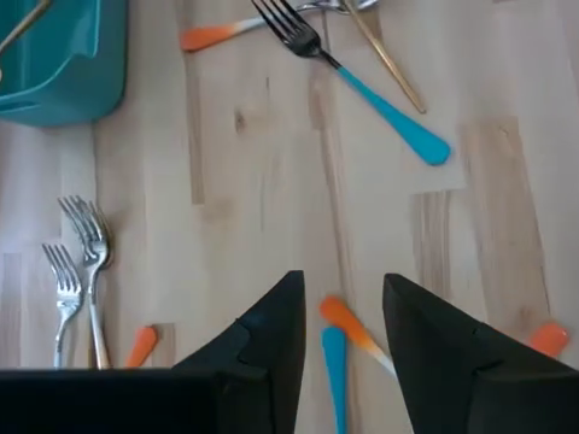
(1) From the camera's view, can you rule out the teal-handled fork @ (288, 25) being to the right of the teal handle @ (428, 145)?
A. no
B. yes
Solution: B
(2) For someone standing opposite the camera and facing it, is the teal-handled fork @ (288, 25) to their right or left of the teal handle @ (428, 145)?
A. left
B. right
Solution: B
